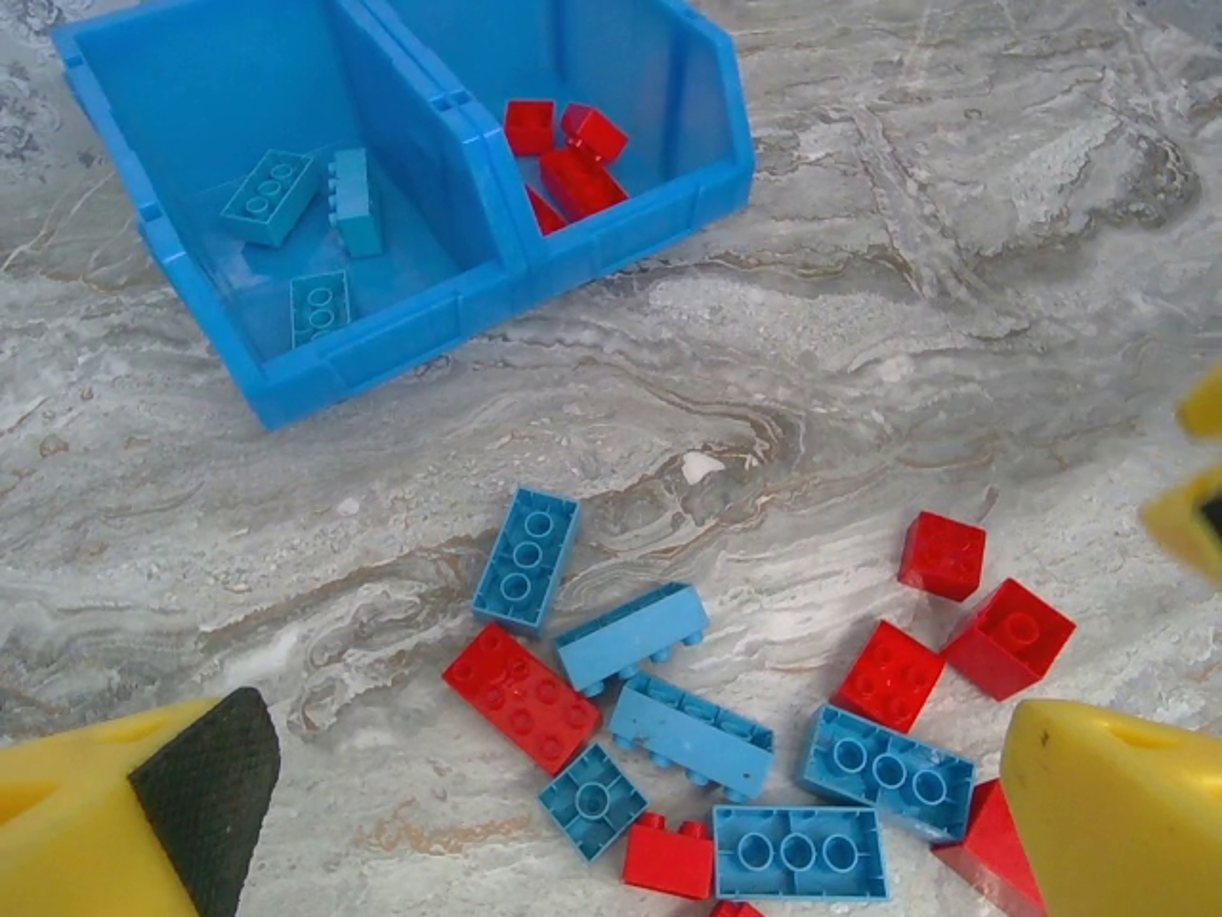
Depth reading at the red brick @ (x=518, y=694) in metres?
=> Relative to the camera, the red brick @ (x=518, y=694) sits at a depth of 0.311 m.
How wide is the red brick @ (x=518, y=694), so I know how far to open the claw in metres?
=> The width across the red brick @ (x=518, y=694) works out to 0.032 m.
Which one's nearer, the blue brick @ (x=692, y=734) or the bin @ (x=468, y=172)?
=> Of the blue brick @ (x=692, y=734) and the bin @ (x=468, y=172), the one in front from the camera's view is the blue brick.
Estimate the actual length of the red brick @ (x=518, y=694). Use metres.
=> The length of the red brick @ (x=518, y=694) is about 0.065 m.
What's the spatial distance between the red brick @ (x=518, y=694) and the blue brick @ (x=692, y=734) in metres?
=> The distance of the red brick @ (x=518, y=694) from the blue brick @ (x=692, y=734) is about 0.074 m.
